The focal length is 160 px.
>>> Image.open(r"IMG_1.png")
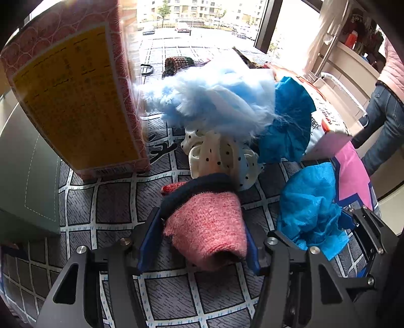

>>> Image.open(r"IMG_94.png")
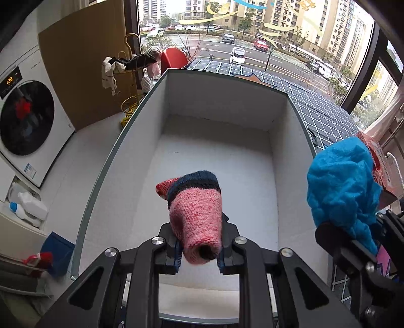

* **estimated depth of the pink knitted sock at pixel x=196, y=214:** 0.072 m
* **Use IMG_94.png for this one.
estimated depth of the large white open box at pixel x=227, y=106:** 0.245 m
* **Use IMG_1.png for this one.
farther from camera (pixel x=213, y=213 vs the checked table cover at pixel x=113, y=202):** the checked table cover at pixel x=113, y=202
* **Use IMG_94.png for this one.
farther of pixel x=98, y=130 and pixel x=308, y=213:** pixel x=98, y=130
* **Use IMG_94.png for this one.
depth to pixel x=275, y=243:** 0.175 m
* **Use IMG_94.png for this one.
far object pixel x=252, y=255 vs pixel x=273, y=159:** pixel x=273, y=159
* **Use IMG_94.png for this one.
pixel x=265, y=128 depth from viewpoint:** 0.270 m
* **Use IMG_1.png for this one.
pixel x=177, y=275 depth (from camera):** 0.117 m
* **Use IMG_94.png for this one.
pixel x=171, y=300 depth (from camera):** 0.131 m
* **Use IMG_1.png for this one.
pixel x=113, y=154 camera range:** 0.119 m
